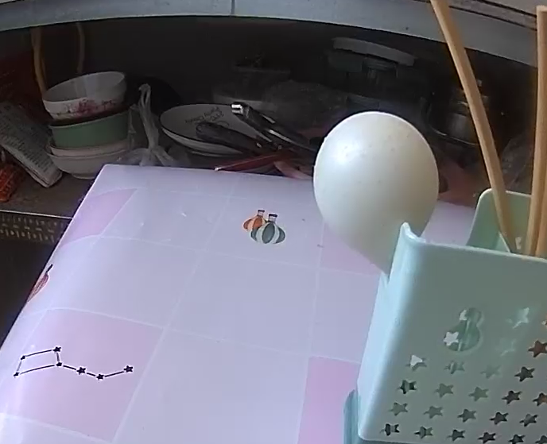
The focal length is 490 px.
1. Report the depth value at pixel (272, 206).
48.1 cm or so.
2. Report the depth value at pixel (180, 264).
39.0 cm or so.
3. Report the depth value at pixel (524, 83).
82.1 cm or so.
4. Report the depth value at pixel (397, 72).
81.2 cm or so.
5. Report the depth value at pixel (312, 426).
26.0 cm or so.
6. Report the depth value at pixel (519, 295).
17.7 cm or so.
